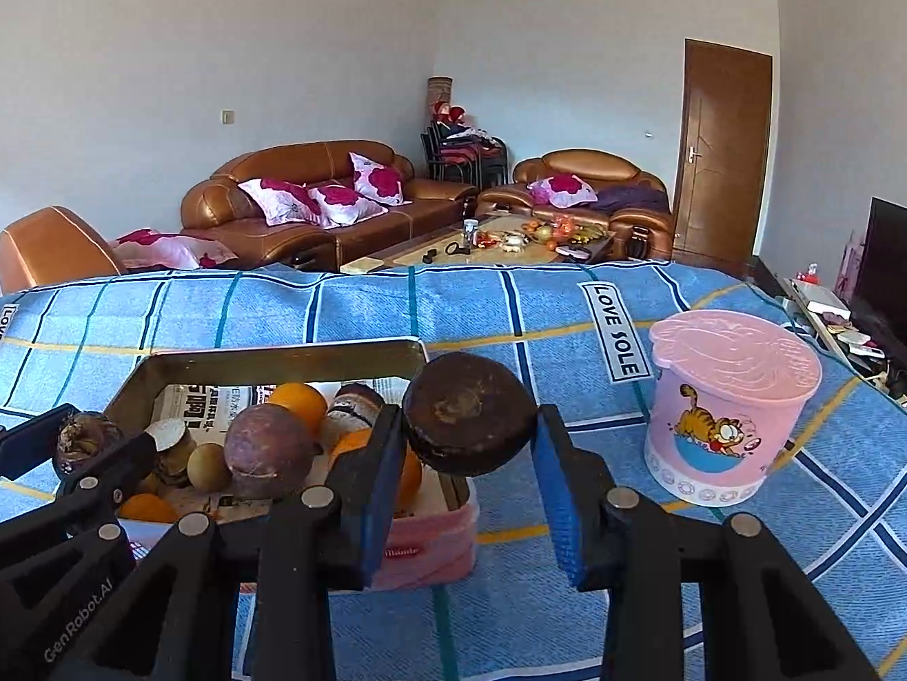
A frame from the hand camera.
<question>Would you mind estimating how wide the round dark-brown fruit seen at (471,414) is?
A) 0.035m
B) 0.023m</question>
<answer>A) 0.035m</answer>
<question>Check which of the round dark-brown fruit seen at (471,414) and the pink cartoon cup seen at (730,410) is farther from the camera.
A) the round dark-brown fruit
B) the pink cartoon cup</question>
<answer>B) the pink cartoon cup</answer>
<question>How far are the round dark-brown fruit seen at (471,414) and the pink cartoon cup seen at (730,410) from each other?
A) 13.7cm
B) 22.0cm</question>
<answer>A) 13.7cm</answer>
